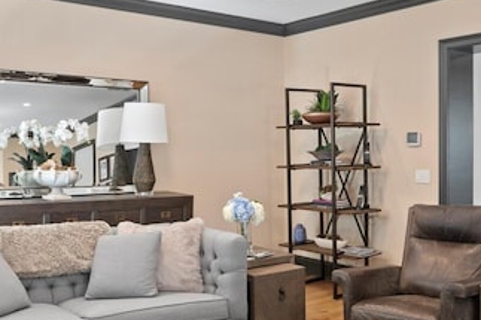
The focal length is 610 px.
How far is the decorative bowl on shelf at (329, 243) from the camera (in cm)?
558.2
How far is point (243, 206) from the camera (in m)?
3.959
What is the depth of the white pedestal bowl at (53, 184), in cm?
477.7
